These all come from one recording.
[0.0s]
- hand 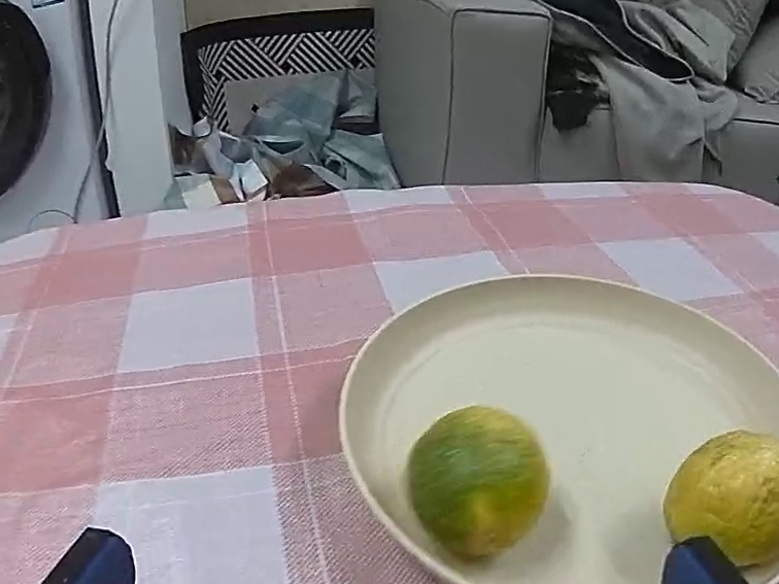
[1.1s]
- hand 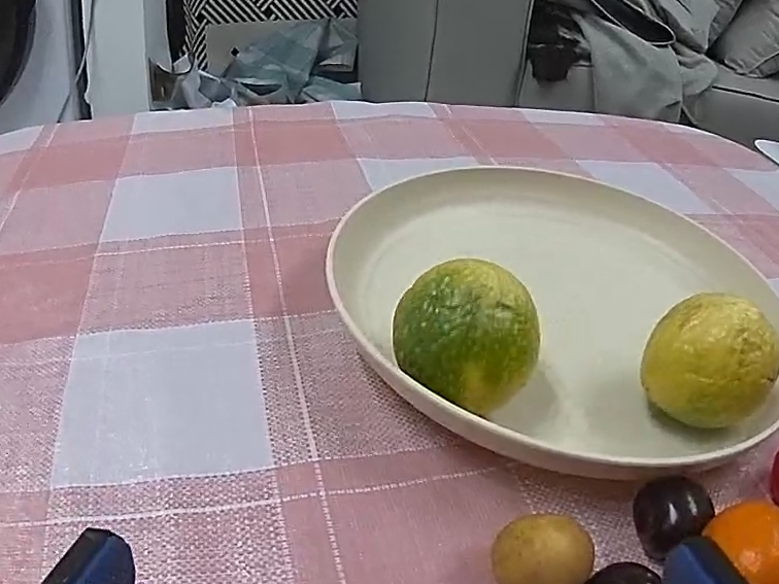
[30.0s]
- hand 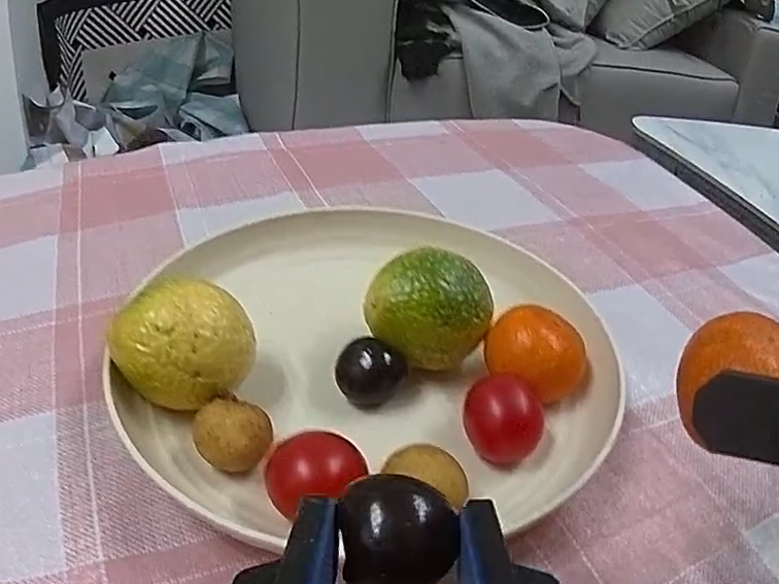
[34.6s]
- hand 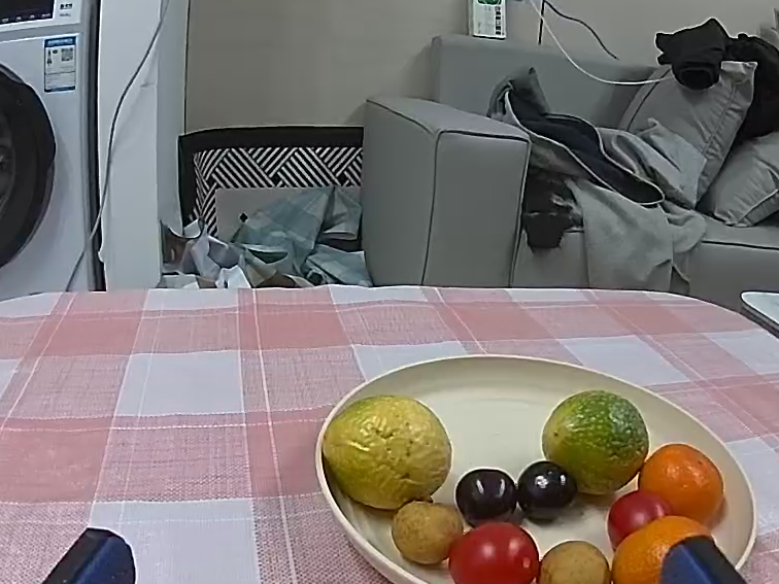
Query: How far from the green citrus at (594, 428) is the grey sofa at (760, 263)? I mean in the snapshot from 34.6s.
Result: 1.319 metres
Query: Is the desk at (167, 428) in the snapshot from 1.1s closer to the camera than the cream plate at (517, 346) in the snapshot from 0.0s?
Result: yes
